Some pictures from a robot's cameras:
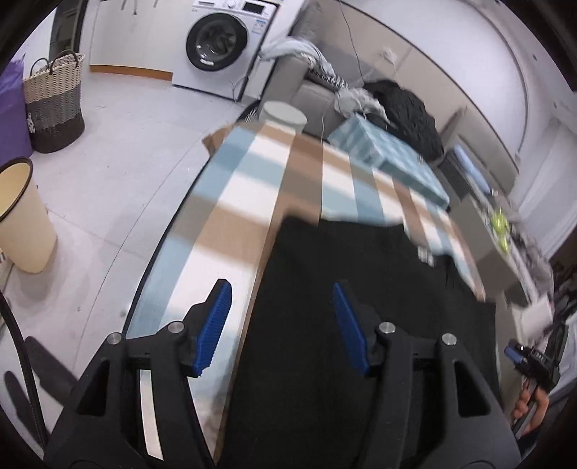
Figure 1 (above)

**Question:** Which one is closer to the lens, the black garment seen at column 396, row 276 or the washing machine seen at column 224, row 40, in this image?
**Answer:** black garment

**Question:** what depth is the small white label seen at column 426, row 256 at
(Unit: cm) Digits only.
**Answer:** 36.0

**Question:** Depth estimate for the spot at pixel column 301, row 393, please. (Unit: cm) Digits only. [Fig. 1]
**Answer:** 14.5

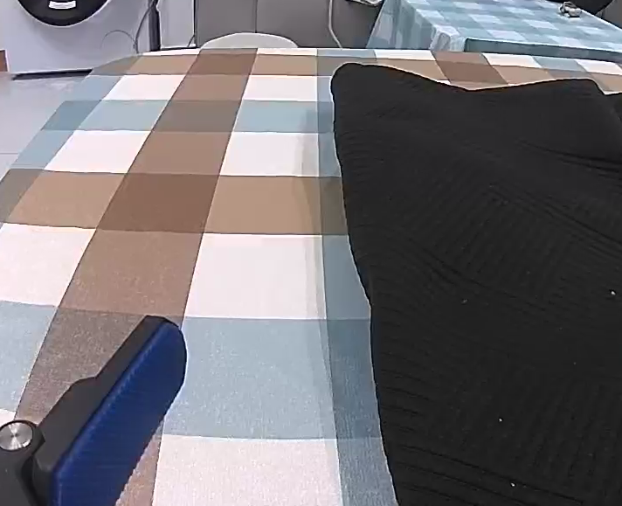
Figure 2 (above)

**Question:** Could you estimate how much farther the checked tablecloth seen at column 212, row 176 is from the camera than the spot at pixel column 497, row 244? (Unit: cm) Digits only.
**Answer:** 10.0

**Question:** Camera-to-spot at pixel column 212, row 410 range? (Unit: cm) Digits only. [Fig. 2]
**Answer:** 20.6

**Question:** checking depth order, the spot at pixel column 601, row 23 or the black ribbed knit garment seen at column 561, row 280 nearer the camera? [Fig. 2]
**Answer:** black ribbed knit garment seen at column 561, row 280

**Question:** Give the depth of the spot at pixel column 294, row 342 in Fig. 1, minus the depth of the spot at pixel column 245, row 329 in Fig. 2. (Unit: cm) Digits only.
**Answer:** -6.3

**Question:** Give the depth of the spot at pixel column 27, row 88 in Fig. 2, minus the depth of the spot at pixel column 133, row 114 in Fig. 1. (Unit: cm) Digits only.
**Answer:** 74.1

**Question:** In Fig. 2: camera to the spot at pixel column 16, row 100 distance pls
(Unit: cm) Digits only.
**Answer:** 173.8

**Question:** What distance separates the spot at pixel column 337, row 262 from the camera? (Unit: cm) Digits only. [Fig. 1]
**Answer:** 25.5

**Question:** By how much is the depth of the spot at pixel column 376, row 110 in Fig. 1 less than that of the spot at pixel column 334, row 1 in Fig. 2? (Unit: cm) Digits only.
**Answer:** 27.9

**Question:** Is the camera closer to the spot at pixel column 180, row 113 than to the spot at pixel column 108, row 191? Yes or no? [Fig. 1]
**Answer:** No.

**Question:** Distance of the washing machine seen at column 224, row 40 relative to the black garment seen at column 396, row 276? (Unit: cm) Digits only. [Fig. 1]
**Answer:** 201.1

